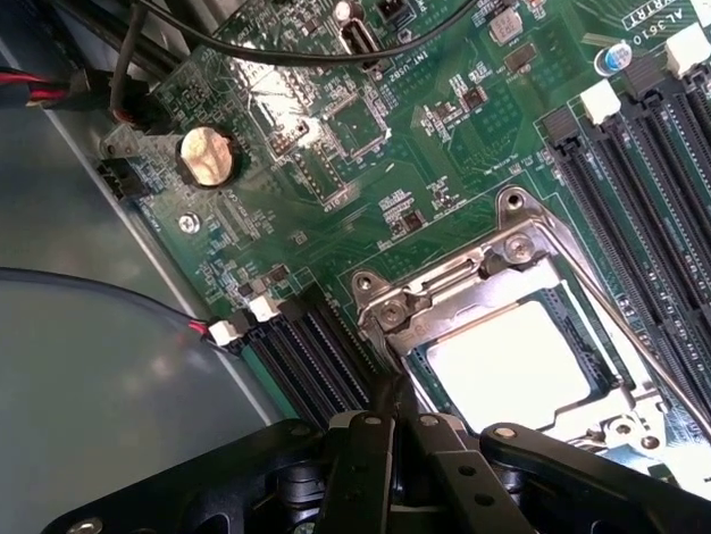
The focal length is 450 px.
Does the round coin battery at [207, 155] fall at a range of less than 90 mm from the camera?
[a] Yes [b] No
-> b
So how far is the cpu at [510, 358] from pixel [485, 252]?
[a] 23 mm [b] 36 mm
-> b
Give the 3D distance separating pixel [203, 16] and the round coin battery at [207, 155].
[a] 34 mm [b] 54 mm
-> b
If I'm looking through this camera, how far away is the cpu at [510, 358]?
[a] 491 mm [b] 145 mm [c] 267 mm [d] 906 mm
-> b
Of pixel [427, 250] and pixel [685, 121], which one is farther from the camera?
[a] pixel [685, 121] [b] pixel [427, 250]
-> b
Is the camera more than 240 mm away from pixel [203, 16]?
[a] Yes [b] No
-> b
